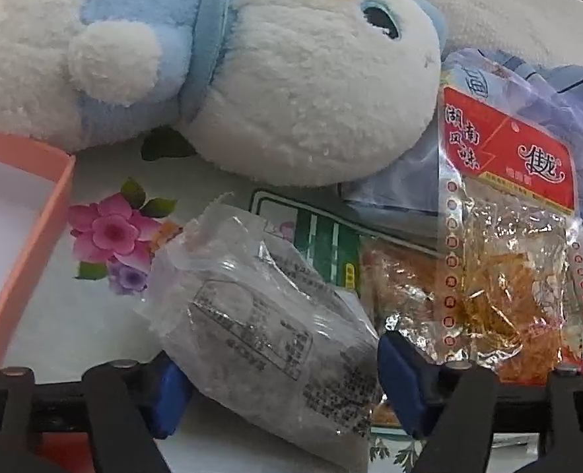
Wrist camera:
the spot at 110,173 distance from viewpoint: 21.0 cm
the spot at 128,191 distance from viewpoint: 20.8 cm
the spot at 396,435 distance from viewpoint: 18.0 cm
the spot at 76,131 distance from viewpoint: 15.8 cm
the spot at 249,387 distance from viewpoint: 14.0 cm
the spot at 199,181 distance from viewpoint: 22.8 cm
